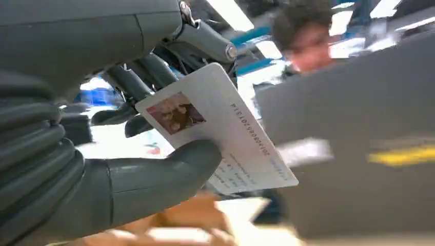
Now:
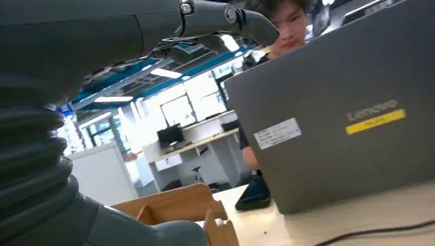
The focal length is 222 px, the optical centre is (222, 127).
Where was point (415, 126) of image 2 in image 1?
out of view
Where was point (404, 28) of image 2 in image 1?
out of view
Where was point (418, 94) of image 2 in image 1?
out of view
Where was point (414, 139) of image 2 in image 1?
out of view
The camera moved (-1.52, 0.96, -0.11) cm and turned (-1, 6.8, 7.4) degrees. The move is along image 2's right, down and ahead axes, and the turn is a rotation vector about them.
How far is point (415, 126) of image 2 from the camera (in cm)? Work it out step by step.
Same point in image 1: out of view, so can't triangulate
Depth ≈ 30.0 cm
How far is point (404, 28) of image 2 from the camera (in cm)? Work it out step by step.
Same point in image 1: out of view, so can't triangulate
Depth ≈ 27.1 cm
